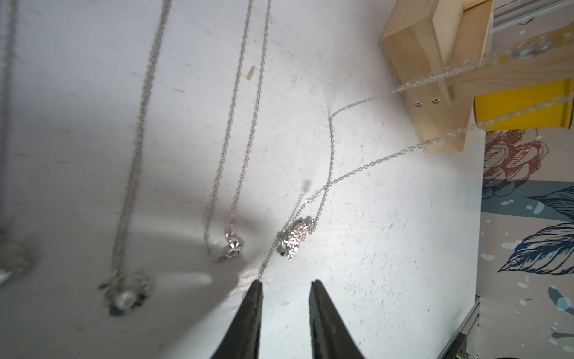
the spot at pixel (57, 333) depth (from camera): 64 mm
the spot at pixel (106, 109) depth (from camera): 69 mm
the spot at pixel (425, 131) depth (from camera): 229 mm
the spot at pixel (245, 186) depth (from camera): 103 mm
the spot at pixel (491, 89) depth (from camera): 172 mm
the spot at pixel (503, 187) depth (from camera): 534 mm
the spot at pixel (439, 62) distance from viewpoint: 169 mm
